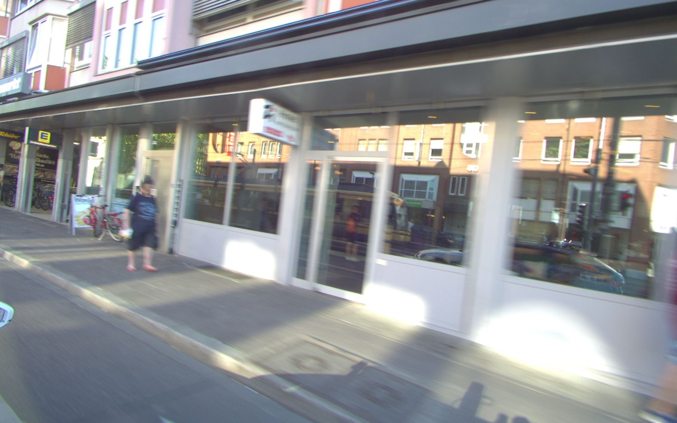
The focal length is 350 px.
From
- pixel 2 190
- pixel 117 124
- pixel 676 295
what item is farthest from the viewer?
pixel 2 190

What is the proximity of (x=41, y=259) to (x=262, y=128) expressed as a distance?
4992 mm

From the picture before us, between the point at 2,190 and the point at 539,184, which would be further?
the point at 2,190

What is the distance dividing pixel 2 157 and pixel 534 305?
20683mm

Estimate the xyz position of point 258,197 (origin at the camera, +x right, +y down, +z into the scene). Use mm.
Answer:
(-2320, -641, 9888)

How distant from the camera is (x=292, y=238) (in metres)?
6.08

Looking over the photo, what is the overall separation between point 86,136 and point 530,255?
13088mm

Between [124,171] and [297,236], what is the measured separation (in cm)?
847

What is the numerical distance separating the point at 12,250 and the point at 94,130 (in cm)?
452

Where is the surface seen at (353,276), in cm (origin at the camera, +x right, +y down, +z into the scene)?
(37, 145, 939)

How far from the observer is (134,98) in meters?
7.19

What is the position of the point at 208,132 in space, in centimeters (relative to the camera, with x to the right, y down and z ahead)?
(-315, -203, 832)

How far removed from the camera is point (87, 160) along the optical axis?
10457 mm

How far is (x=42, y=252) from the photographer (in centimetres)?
722

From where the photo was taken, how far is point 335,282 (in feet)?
24.4

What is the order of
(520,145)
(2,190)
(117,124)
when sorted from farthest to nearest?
(2,190) → (117,124) → (520,145)

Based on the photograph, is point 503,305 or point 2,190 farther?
point 2,190

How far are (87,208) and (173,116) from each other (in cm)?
439

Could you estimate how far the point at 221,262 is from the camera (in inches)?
279

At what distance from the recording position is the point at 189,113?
277 inches

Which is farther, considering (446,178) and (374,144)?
(446,178)

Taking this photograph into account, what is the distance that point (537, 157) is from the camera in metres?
8.94

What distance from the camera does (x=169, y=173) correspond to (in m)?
8.04
